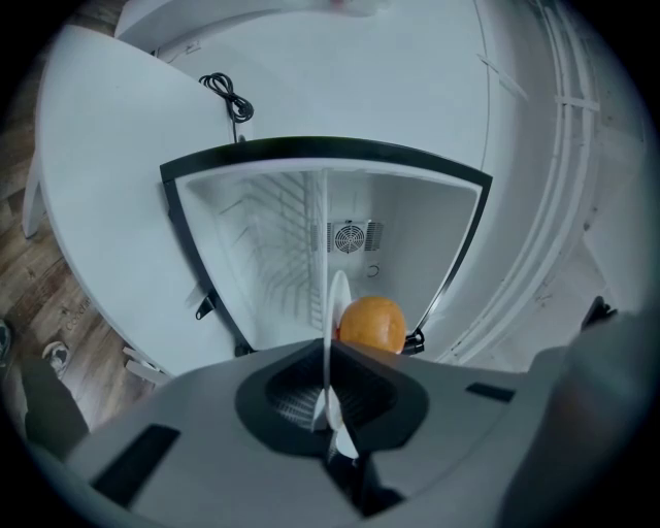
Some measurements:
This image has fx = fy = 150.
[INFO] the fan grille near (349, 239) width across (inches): 3
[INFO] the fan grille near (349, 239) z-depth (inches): 17
